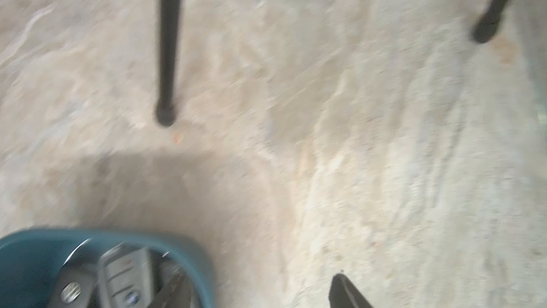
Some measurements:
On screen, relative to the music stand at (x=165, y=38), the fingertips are lower.
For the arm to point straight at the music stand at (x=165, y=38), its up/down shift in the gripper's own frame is 8.1 cm up.
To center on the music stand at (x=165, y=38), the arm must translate left.
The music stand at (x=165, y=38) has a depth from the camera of 14.9 cm.
